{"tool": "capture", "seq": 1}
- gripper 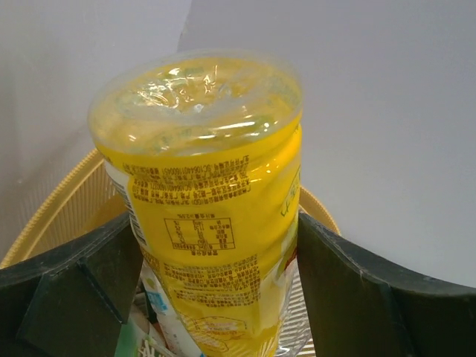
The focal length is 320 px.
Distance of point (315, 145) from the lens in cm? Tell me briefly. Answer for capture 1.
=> Roughly 55.4 centimeters.
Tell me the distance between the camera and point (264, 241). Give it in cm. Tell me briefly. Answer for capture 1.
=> Around 10.6 centimeters.
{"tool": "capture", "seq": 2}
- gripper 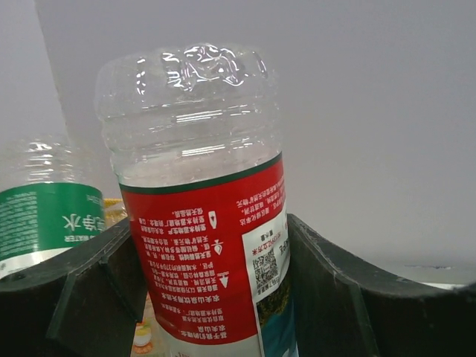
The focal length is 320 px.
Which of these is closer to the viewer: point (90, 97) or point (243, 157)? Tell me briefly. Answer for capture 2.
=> Closer: point (243, 157)
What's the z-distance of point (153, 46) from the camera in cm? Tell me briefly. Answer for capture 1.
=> 39.7 centimeters from the camera.
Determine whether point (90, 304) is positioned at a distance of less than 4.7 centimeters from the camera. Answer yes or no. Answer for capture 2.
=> No
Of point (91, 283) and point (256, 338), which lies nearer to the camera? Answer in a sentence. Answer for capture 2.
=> The closer one is point (91, 283).
